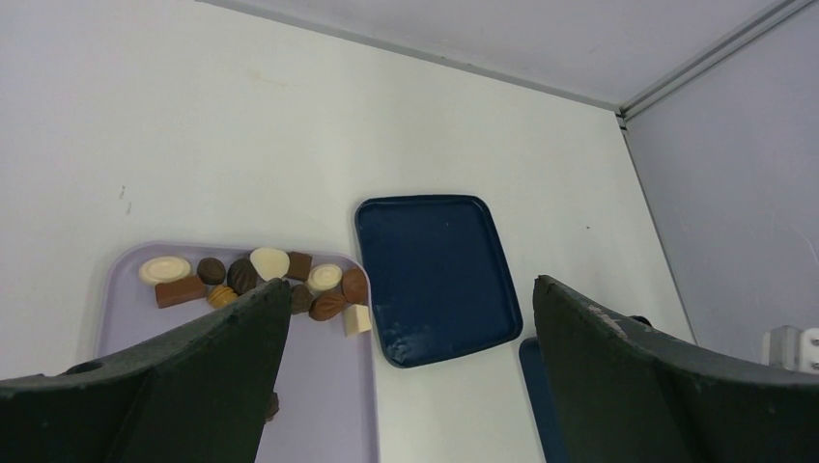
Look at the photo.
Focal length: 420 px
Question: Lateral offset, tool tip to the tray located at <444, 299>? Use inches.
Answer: 1.4 to the right

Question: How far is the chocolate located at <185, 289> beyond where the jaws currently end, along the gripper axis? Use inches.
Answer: 3.9

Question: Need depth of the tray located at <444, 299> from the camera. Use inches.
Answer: 18.5

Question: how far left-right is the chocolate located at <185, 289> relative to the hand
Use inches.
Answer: 7.3 to the left

